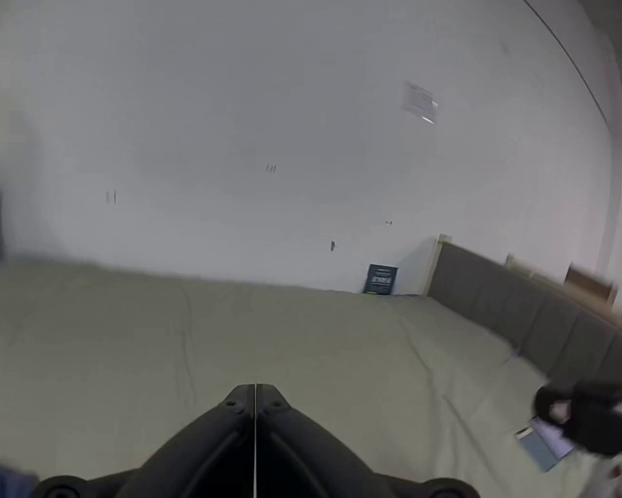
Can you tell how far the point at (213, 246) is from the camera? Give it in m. 1.103 m
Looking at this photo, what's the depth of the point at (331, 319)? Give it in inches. 37.3 in
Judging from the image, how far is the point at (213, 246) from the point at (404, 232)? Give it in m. 0.959 m
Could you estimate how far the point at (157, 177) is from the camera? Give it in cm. 96.4 cm
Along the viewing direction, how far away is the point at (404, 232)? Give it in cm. 141.5 cm
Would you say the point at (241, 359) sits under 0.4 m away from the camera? no
